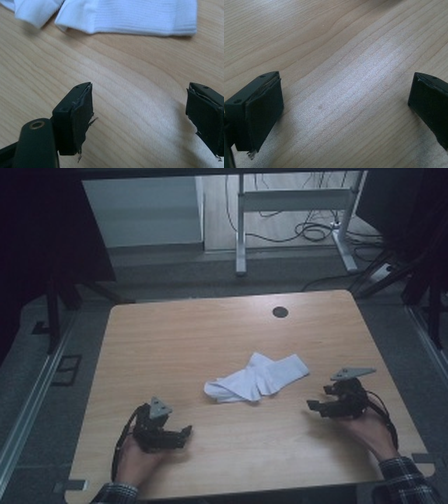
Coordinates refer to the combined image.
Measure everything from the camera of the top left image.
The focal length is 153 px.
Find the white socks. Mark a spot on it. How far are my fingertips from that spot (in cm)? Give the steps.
Where the fingertips would meet: pixel (138, 92), depth ≈ 11.2 cm
White socks: pixel (129, 16), depth ≈ 15.7 cm
Ahead = object depth − fingertip depth = 15.7 − 11.2 = 4.5 cm
Right of the fingertips ≈ -0.6 cm
Down from the fingertips ≈ -7.6 cm
Total distance = √(ahead² + right² + down²) = √(4.5² + (-0.6)² + (-7.6)²) = 8.9 cm
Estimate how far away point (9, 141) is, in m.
0.12
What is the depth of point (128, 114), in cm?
12.1
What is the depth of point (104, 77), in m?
0.14
